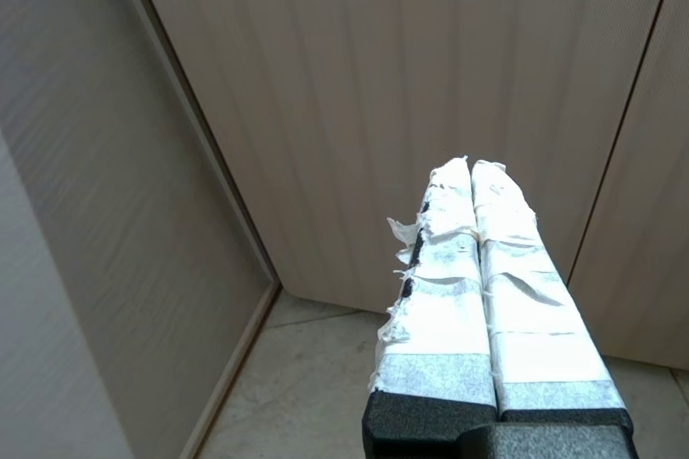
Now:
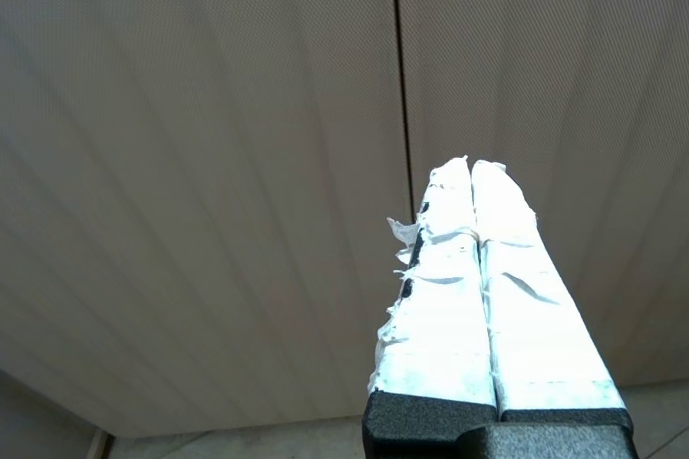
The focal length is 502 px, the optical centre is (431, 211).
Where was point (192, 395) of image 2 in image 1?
[360, 269]
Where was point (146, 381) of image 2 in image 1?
[334, 243]
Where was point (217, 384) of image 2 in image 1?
[385, 263]
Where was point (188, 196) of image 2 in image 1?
[447, 75]
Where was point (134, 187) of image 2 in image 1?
[412, 59]
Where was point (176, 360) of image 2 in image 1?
[365, 229]
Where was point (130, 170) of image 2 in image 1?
[416, 44]
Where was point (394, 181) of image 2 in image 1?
[615, 97]
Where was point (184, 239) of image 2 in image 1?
[426, 115]
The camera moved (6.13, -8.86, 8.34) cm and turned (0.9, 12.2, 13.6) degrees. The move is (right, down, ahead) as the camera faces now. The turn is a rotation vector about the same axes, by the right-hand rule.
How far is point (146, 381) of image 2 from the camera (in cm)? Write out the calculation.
Match in image 1: (334, 243)
Lens distortion: small
With the camera's turn undone = (334, 243) rotated by (-0.9, -12.2, -13.6) degrees = (230, 290)
Shift in y = 290 - 381 = -91 px
Pixels from centre = 290 - 211 = 79 px
Depth = (focal length * move down - pixels from centre * move ahead) / shift = (502 * (-8.86) - 79 * 8.34) / (-91) = (-4447.72 - 658.86) / (-91) = -5106.58 / (-91) = 56.1 cm
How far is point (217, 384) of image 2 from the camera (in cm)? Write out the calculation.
Match in image 1: (385, 263)
Lens distortion: small
With the camera's turn undone = (385, 263) rotated by (-0.9, -12.2, -13.6) degrees = (290, 296)
Shift in y = 296 - 384 = -88 px
Pixels from centre = 296 - 211 = 85 px
Depth = (focal length * move down - pixels from centre * move ahead) / shift = (502 * (-8.86) - 85 * 8.34) / (-88) = (-4447.72 - 708.9) / (-88) = -5156.62 / (-88) = 58.6 cm
